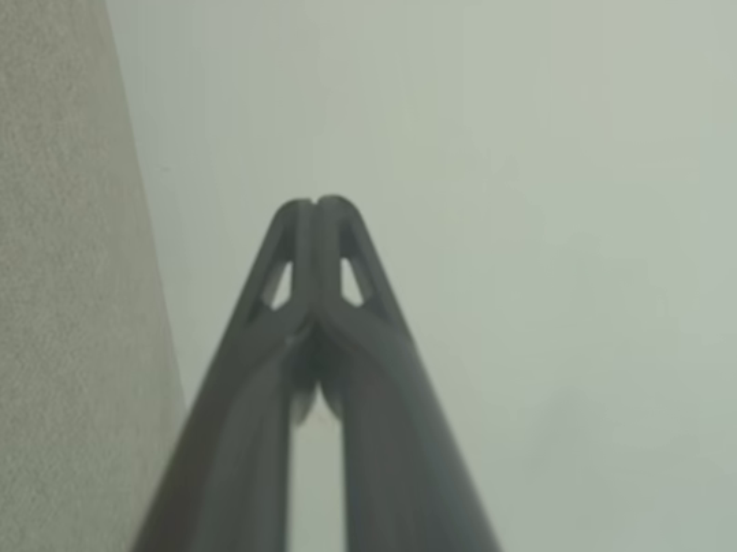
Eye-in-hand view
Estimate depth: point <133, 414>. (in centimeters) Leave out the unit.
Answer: 43.2
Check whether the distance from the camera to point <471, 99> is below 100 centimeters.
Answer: Yes
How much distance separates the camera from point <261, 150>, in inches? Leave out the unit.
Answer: 27.3
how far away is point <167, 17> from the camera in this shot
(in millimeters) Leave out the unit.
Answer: 589
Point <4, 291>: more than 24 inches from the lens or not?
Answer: No
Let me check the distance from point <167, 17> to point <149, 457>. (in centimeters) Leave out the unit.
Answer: 38.3
